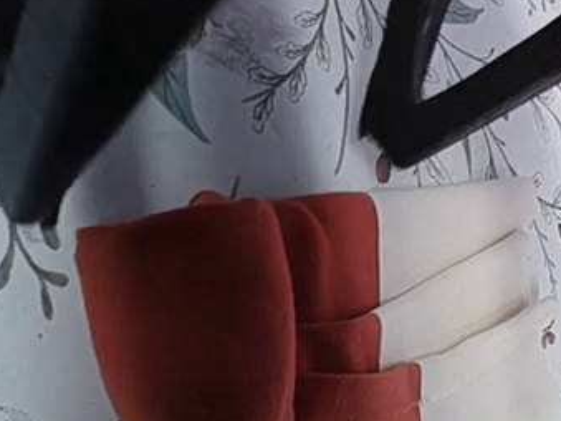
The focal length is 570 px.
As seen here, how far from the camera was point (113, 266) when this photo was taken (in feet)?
0.269

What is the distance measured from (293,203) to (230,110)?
0.025m

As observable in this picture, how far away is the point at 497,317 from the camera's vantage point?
16.6 cm

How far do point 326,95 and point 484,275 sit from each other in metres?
0.073

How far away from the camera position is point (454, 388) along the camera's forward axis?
0.487 feet

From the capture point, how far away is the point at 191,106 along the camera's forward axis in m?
0.118

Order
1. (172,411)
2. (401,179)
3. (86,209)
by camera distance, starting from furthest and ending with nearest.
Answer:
(401,179) > (86,209) > (172,411)

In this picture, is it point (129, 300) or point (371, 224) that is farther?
point (371, 224)

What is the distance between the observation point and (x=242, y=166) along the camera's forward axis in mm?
123

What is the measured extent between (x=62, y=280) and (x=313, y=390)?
0.054 meters

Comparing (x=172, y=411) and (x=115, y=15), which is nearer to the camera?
(x=115, y=15)

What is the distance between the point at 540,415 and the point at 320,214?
12.2 cm

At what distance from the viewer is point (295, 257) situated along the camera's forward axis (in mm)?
118

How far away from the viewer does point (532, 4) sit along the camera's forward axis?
21.4 centimetres

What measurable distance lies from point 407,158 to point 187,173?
0.164 ft

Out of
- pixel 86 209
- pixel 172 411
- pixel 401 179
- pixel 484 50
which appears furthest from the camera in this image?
pixel 484 50

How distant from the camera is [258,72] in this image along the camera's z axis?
0.423 feet

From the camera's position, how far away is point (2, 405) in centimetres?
8.9

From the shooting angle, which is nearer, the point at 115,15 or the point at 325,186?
the point at 115,15

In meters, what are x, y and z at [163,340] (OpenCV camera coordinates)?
(-0.017, 0.019, 0.081)

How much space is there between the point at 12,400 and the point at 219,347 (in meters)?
0.042

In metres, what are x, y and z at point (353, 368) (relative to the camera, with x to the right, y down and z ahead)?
(0.017, 0.035, 0.123)

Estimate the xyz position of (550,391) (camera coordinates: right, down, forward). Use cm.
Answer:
(9.9, 6.5, 18.3)
